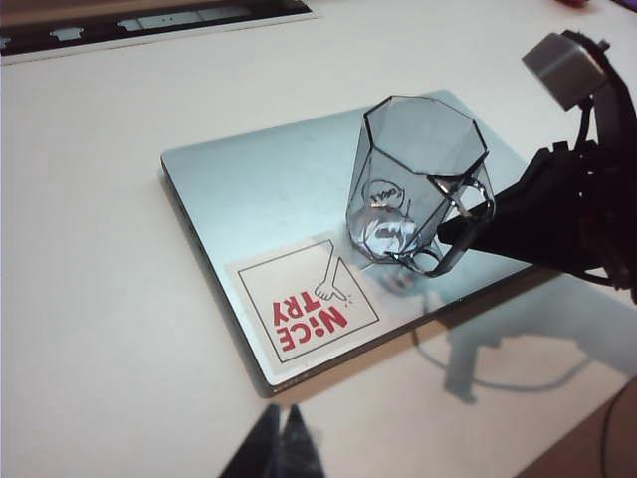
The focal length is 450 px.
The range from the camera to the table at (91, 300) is 31.6 cm.
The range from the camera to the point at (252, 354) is 29.4 cm.
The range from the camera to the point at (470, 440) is 29.6 cm.
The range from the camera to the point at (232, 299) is 31.0 cm.
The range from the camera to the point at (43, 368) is 28.3 cm.
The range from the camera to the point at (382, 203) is 30.9 cm.
